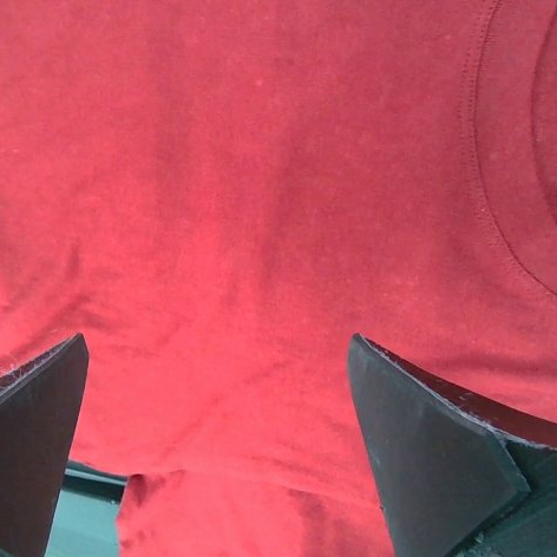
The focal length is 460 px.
Measured along the approach axis, the fingertips are short of the red cloth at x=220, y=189 by 4.2 in.
